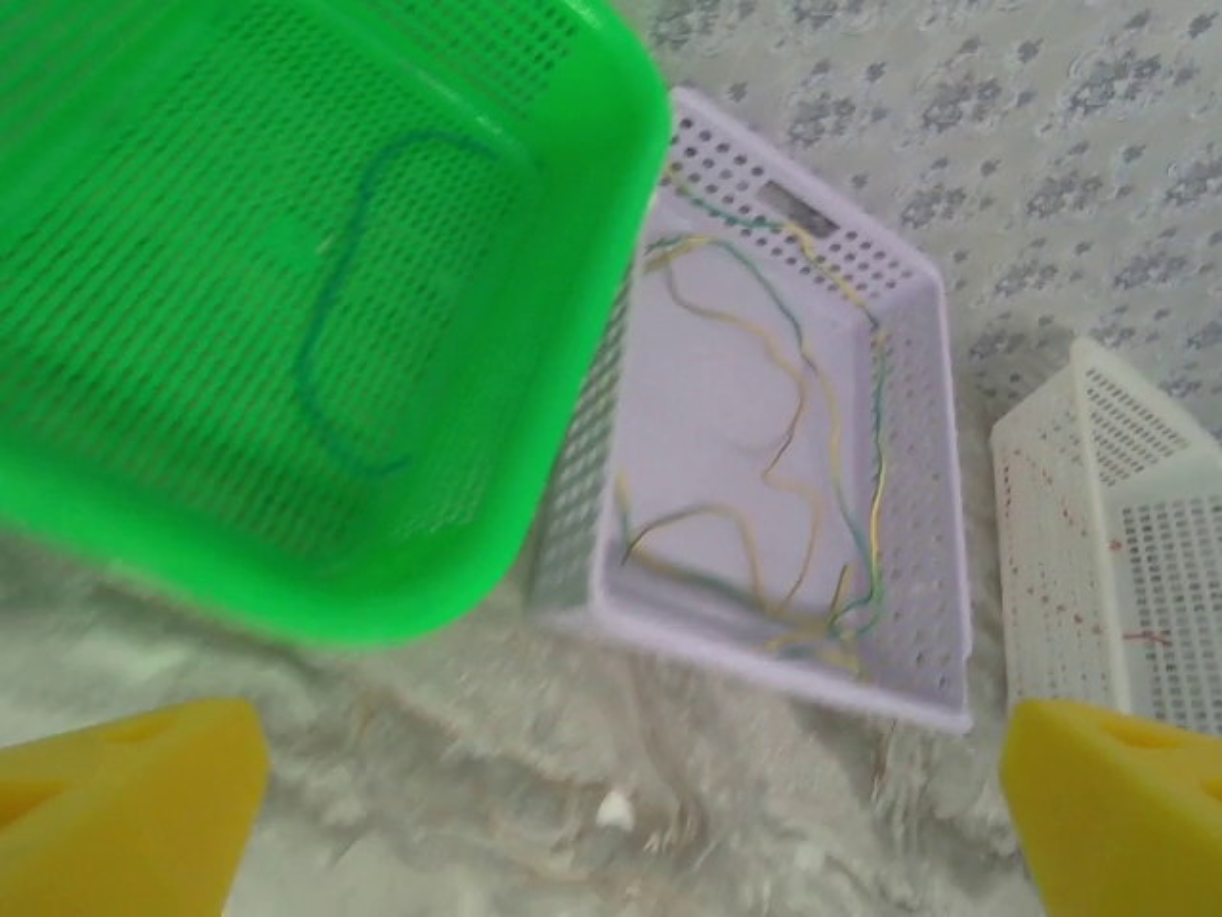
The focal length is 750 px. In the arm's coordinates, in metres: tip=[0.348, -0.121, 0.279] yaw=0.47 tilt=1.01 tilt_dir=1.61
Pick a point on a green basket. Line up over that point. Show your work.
Green basket: at (316, 237)
Spot straight below the gripper: (262, 782)
Error right in the picture ≈ -0.025 m (as if seen from straight overhead; perspective puts the point's pixel right of the landing spot)
Error up in the picture ≈ 0.251 m
Picture right, in the arm's axes = (cos(yaw), sin(yaw)) = (cos(0.47), sin(0.47)) = (0.892, 0.453)
Picture up, in the arm's axes = (-sin(yaw), cos(yaw)) = (-0.453, 0.892)
Move = error right × picture right + error up × picture up = -0.025 × (0.892, 0.453) + 0.251 × (-0.453, 0.892) = (-0.136, 0.213) m
Target = tip + move = (0.348, -0.121) + (-0.136, 0.213) = (0.212, 0.092) m
Length of the move = √((-0.136)² + 0.213²) = 0.253 m
Lined up before the move (within 0.02 m)? 0.253 ≥ 0.02, so no
